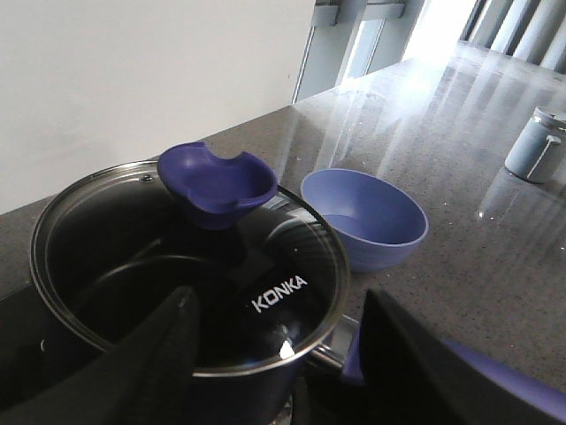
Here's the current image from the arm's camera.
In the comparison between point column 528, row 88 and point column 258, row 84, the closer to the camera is point column 258, row 84.
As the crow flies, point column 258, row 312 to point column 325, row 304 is 3.9 cm.
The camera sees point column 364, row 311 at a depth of 11.4 cm.
